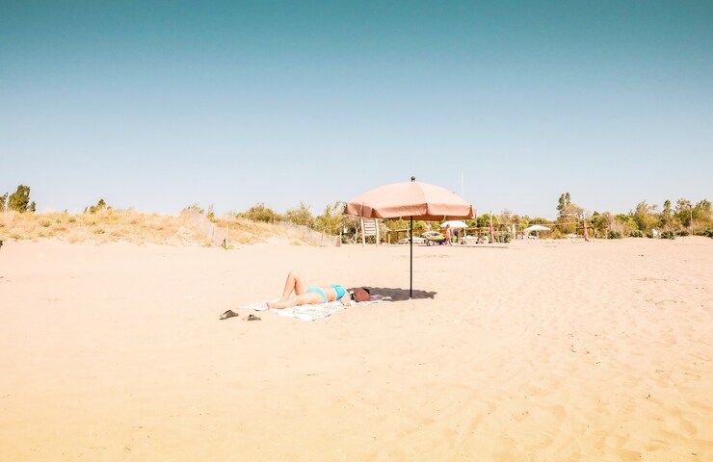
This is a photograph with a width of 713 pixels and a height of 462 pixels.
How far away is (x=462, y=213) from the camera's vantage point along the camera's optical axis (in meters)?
7.53

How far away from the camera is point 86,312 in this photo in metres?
7.09

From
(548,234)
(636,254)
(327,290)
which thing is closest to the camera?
(327,290)

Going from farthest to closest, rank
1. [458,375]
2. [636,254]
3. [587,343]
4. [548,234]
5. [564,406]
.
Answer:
[548,234] > [636,254] > [587,343] > [458,375] > [564,406]

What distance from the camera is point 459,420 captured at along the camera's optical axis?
3.23 meters

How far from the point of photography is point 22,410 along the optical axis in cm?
328

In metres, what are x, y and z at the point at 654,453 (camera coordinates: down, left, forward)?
(1.55, -2.07, 2.74)

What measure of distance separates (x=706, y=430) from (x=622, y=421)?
55 cm

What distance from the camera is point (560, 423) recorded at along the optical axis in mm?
3176

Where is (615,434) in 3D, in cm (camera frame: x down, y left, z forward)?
(155, -196, 299)

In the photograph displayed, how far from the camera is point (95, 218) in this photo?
22.0 m

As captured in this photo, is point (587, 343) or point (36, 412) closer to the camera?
point (36, 412)

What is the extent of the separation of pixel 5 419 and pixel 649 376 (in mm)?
5901

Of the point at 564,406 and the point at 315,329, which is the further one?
the point at 315,329

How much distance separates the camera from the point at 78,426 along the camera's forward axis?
3037 mm

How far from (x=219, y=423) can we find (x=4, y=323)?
5.31 m

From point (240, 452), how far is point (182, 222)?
24.4 m

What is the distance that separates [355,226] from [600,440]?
1409 inches

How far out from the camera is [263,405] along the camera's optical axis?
11.4ft

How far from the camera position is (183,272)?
13.3 metres

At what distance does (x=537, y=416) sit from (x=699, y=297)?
22.4 feet

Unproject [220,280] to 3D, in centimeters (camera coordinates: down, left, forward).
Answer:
(145, 399, 1155)

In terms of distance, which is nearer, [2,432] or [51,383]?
[2,432]
